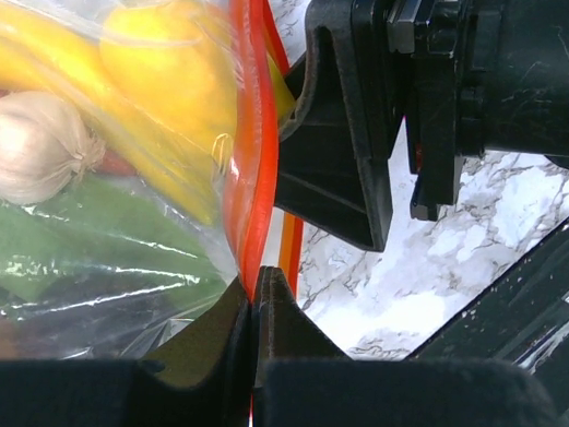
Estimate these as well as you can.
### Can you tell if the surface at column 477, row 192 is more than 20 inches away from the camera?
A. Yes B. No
B. No

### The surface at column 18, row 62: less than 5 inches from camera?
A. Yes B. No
B. No

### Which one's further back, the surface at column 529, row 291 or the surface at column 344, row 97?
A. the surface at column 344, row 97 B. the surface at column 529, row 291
B. the surface at column 529, row 291

